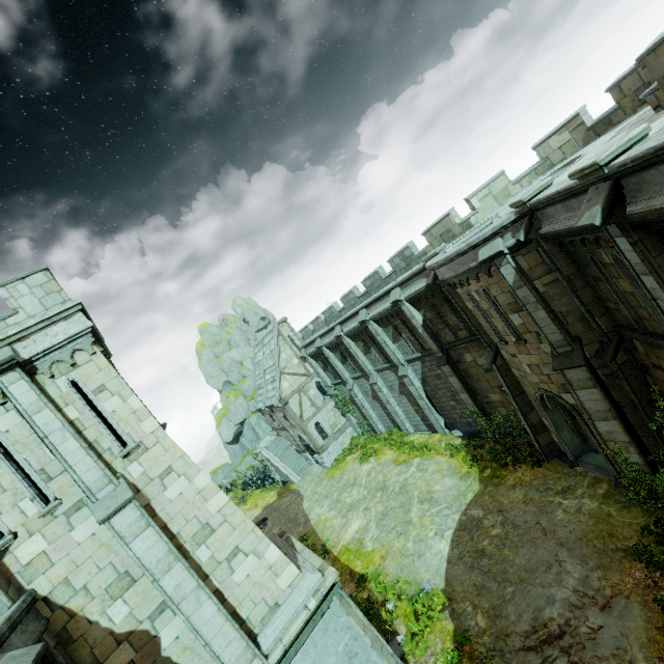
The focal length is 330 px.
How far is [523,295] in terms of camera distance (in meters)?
10.8

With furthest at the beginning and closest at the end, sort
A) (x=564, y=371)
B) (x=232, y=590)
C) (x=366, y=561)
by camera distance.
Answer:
(x=366, y=561)
(x=564, y=371)
(x=232, y=590)

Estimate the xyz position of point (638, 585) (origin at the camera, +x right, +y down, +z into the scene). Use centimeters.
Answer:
(857, 709, 928)

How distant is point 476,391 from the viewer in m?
18.8

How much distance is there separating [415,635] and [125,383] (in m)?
13.4

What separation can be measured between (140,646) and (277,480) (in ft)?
92.9

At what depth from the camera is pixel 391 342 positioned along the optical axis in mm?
21906

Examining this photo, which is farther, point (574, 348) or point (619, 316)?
point (574, 348)

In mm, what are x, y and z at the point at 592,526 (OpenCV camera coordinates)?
(8983, 6697, 11430)

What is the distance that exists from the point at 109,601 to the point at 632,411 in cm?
1560

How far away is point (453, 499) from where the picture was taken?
16.6 metres

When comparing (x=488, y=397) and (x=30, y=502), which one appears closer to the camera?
(x=30, y=502)

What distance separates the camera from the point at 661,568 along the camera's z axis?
30.2ft

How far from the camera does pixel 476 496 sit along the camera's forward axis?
52.3 ft

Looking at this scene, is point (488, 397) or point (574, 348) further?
point (488, 397)

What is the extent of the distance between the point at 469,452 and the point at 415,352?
652 cm

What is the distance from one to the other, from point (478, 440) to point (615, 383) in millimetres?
10151

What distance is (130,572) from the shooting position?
8.23m

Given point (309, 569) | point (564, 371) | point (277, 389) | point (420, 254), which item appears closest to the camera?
point (309, 569)

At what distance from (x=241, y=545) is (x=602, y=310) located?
12430 mm

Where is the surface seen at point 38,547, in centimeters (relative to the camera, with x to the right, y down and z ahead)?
(-685, 503, 776)

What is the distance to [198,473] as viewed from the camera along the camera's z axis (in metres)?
9.48

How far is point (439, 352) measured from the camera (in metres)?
18.9
